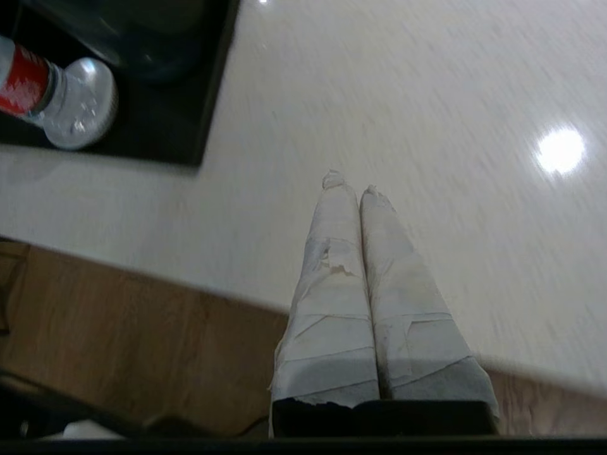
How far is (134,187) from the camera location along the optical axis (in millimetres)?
424

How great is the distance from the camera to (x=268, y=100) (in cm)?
38.2

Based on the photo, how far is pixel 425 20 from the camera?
0.330 meters

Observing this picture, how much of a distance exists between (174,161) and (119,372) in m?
1.224

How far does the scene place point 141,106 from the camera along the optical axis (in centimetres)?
44.1

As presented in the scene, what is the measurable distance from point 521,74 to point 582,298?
166mm

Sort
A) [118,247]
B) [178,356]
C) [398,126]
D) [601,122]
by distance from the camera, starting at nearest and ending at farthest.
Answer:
1. [601,122]
2. [398,126]
3. [118,247]
4. [178,356]

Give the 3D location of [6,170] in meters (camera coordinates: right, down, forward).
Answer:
(-0.362, -0.069, 0.508)

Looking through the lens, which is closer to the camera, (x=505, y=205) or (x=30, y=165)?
(x=505, y=205)

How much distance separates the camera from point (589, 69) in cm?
27.1

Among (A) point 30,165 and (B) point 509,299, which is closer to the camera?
(B) point 509,299

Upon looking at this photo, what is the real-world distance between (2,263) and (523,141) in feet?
6.548

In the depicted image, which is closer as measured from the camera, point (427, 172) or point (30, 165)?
point (427, 172)

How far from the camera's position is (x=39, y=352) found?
154.5cm

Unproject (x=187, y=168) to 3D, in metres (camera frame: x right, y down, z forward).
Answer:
(-0.113, -0.058, 0.404)

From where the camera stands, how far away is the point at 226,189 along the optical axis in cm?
38.4

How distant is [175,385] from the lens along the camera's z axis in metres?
1.293

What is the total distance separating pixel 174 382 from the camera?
1.297 metres

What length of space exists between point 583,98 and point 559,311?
149 millimetres

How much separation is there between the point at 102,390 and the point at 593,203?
60.73 inches

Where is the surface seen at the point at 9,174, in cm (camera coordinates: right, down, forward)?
(-35.5, -6.4, 50.4)

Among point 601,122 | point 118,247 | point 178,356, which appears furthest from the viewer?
point 178,356

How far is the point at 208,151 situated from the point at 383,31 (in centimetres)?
19.4
